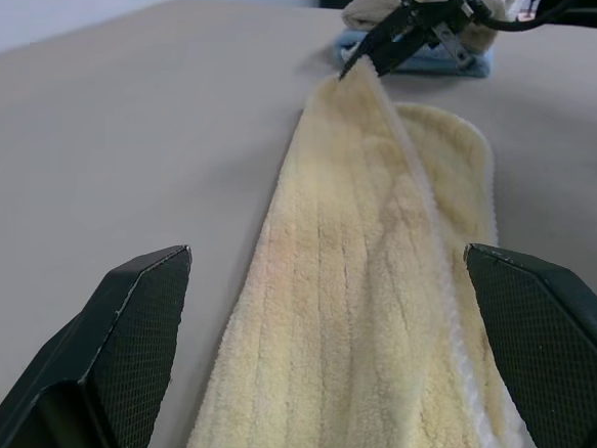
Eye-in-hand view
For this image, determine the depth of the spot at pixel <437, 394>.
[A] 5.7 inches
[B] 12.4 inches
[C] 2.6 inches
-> A
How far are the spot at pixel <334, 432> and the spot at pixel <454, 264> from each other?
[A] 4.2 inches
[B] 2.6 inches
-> A
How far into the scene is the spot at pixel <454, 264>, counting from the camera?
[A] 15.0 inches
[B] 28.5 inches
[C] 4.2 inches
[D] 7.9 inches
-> D
